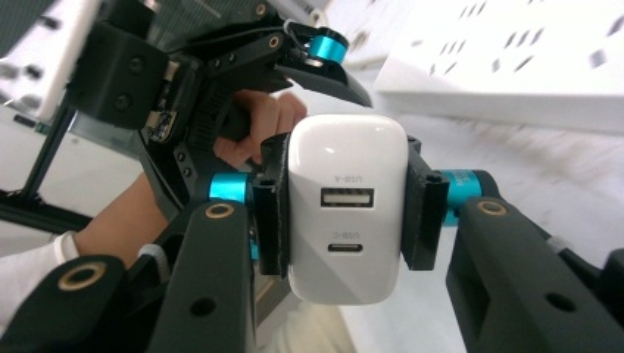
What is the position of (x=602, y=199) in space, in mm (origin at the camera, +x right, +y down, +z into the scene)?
(115, 9, 126)

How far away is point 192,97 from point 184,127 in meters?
0.016

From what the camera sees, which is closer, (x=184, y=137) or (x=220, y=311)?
(x=220, y=311)

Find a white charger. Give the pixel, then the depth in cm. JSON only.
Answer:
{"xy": [348, 205], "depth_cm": 9.5}

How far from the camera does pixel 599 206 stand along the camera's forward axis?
12.6 cm

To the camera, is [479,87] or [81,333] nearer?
[81,333]

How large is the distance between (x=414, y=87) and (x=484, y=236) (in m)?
0.154

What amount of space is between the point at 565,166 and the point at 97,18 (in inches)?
8.85

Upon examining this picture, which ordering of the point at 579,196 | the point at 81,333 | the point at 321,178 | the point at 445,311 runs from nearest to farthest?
1. the point at 81,333
2. the point at 321,178
3. the point at 579,196
4. the point at 445,311

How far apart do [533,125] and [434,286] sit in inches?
3.77

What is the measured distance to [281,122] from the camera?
22.3 cm

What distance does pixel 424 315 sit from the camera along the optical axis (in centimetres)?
16.3

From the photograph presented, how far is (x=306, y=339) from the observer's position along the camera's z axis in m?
0.417

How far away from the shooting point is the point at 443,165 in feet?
0.637

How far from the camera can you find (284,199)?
3.64 inches

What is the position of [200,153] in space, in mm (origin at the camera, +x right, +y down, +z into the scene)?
(-58, -12, 167)

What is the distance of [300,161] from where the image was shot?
3.68 inches

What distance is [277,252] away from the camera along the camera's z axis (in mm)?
91
